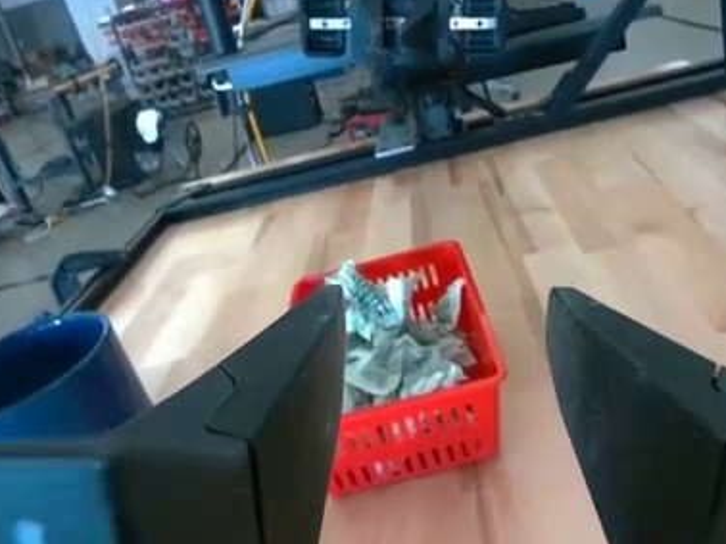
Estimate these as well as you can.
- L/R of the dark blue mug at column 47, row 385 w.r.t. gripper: left
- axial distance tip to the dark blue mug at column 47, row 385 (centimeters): 18.2
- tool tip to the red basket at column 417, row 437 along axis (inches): 4.3
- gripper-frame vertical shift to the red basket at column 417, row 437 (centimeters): 11.9 down
